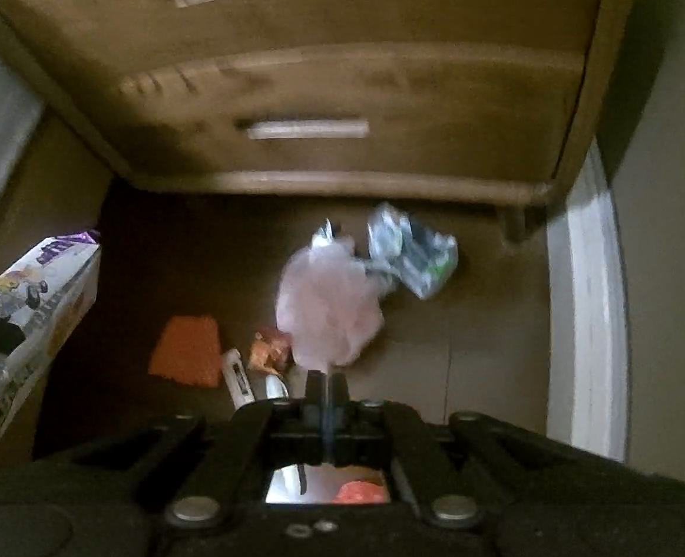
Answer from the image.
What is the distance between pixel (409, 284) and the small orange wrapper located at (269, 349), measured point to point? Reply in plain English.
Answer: Best guess: 15.9 centimetres.
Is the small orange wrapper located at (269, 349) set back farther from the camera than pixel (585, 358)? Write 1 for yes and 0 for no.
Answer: 1
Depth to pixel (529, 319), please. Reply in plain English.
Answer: 44.0 centimetres.
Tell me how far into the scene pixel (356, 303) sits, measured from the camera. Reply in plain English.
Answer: Depth: 41.3 centimetres.
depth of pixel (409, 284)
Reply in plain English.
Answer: It's roughly 45.9 centimetres from the lens.
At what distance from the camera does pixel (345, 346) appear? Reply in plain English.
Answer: Roughly 41.6 centimetres.
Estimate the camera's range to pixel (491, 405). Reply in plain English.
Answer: Looks like 41.7 centimetres.
